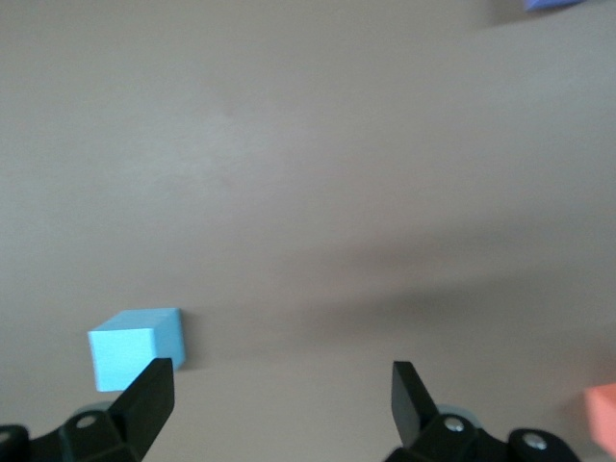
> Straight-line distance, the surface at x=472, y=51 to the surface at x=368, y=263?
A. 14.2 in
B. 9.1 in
B
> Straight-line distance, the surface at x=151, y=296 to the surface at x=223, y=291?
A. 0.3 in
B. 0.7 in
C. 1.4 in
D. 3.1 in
D
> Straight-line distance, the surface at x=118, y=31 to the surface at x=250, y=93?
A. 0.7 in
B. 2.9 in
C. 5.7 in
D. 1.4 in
C
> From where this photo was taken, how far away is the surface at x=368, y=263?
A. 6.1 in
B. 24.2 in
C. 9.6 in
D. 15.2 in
D
